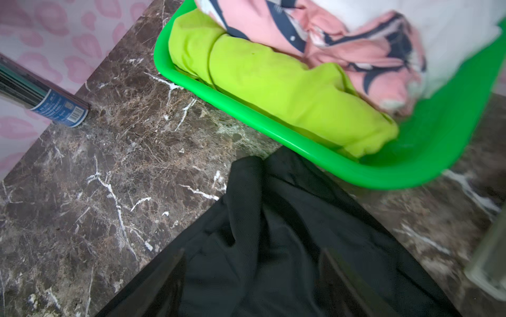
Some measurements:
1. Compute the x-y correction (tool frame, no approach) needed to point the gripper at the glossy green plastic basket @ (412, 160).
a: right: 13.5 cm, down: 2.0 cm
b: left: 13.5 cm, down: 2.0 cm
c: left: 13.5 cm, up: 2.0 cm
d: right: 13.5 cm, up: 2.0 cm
d
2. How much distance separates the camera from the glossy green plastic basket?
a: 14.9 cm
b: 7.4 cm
a
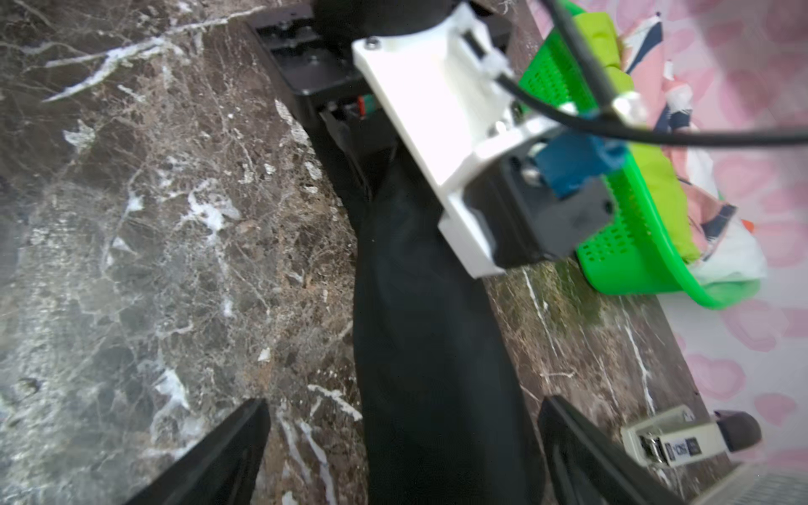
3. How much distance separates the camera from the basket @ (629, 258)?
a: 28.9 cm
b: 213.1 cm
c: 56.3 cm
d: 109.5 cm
a
